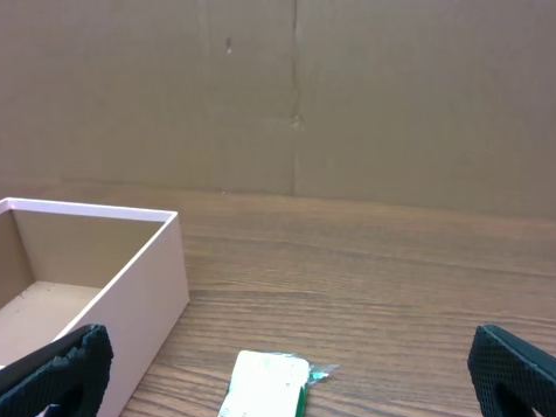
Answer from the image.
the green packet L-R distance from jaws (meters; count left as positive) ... +0.009
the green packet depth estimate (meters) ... 0.281
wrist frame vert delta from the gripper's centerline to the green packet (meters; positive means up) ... -0.160
